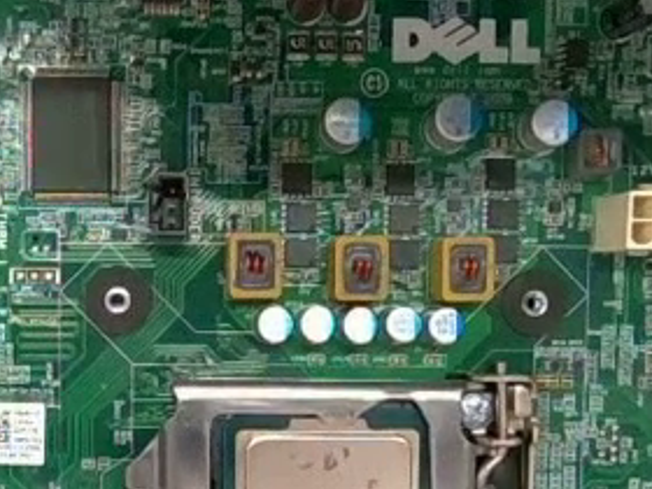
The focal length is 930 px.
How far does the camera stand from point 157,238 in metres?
0.164

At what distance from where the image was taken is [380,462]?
0.162m

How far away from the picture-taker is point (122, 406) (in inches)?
6.36

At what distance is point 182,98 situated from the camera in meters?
0.167

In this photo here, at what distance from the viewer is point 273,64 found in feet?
0.558

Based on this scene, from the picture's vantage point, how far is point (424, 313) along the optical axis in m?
0.167

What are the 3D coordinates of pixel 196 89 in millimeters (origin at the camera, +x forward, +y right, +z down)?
(167, -23, -27)

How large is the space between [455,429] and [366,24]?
7.4 centimetres

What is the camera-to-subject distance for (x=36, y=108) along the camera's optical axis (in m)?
0.162

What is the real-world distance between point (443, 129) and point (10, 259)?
0.258 feet

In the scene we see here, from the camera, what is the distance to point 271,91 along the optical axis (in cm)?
17.0

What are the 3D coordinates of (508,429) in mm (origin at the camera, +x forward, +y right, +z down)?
(170, 33, 34)

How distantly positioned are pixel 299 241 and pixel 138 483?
0.172 ft

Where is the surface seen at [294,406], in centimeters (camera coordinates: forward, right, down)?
(16.3, -0.6, 2.9)

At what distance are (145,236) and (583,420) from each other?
8.7 cm

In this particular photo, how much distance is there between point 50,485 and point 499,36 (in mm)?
114

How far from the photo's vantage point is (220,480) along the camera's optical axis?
16.0 cm

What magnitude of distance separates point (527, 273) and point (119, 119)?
78mm
